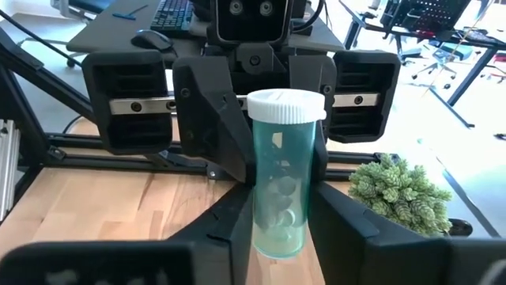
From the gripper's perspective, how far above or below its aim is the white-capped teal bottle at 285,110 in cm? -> Up: 3.5 cm
